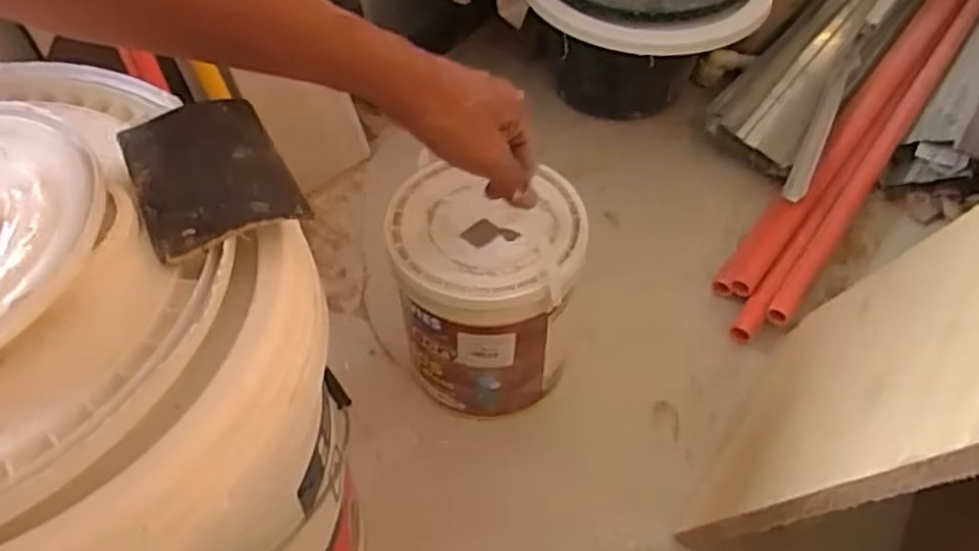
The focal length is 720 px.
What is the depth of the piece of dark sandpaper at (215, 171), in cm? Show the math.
Opposite edges: (137, 208), (282, 158)
Physical size ≈ 7.9 cm
Size in the image = √((282 − 137)² + (208 − 158)²) = 153 px
Depth = focal length × physical size ÷ size in the image = 720 × 7.9 ÷ 153 = 37.2 cm
